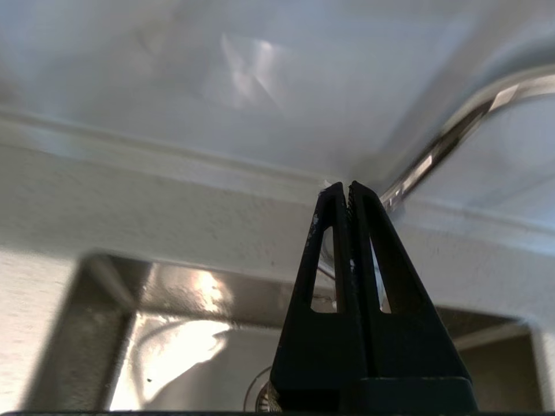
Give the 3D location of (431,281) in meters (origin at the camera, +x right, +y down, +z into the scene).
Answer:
(0.192, 0.092, 0.452)

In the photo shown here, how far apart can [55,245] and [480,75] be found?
0.413 meters

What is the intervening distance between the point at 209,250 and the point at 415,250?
25.4 centimetres

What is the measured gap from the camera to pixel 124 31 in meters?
0.283

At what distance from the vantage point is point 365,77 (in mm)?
285

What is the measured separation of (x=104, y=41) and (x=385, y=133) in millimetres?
236

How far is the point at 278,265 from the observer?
1.397ft

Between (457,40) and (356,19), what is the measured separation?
0.232 feet

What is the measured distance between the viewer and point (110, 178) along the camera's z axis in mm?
435

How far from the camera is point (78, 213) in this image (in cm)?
41.2

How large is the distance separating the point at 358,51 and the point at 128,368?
51.1cm

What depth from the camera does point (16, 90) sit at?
1.158ft

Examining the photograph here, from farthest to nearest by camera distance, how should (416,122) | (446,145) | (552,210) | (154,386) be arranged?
(154,386) → (552,210) → (416,122) → (446,145)

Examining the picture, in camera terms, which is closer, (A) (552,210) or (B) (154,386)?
(A) (552,210)

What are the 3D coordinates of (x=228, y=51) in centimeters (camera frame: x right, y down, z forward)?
(-3.6, -11.6, 28.4)

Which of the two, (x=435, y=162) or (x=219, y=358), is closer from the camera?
(x=435, y=162)

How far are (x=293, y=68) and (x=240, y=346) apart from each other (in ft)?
1.446

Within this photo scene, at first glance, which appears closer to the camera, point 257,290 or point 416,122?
point 416,122

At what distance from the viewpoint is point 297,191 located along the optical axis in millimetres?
439

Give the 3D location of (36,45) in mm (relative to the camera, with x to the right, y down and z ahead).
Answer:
(-183, -124, 306)

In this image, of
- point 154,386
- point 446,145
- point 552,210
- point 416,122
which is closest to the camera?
point 446,145

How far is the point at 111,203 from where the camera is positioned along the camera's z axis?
16.65 inches

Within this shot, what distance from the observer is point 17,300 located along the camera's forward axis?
14.31 inches
